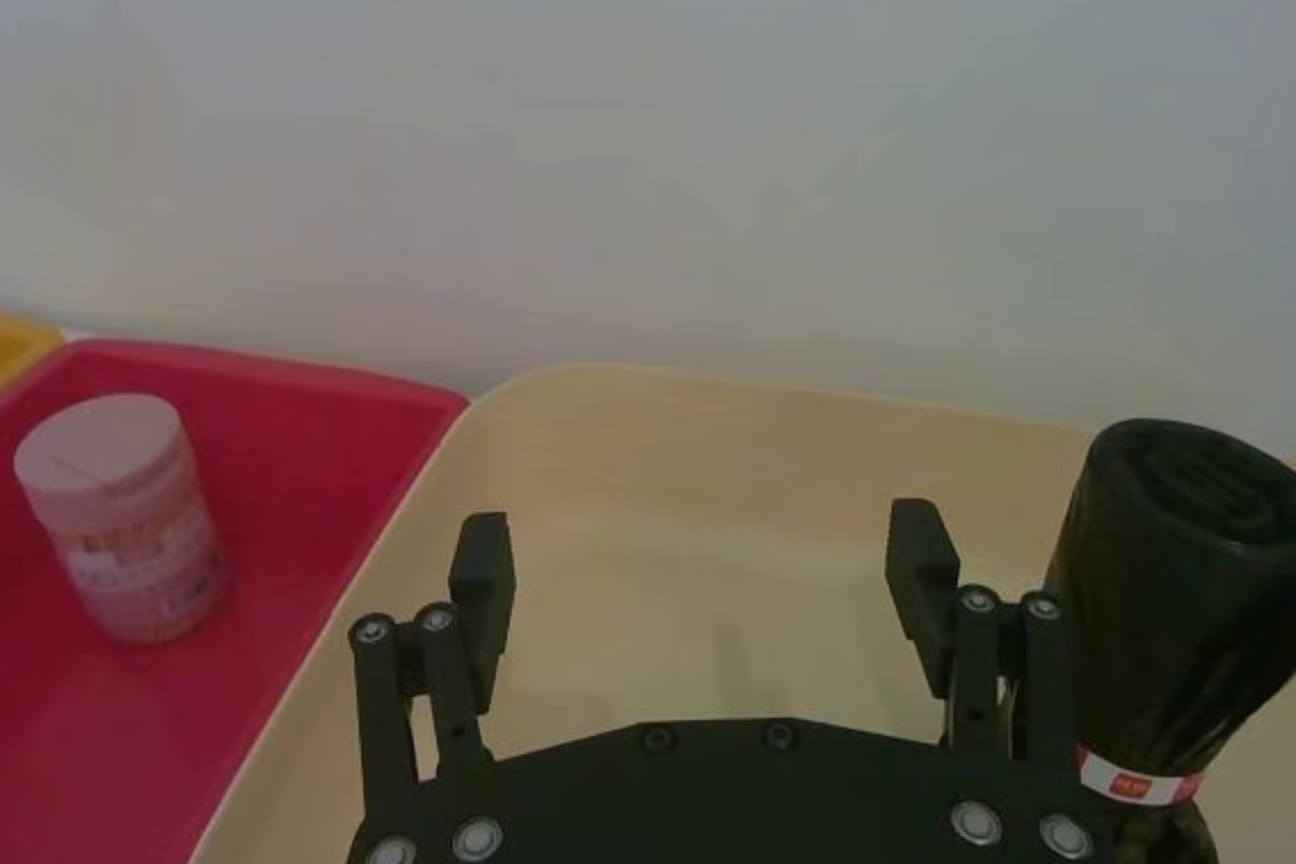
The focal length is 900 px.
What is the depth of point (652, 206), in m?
0.37
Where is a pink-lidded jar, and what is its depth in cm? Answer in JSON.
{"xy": [104, 469], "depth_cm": 28.8}
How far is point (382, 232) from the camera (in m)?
0.42
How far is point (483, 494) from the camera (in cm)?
34.1
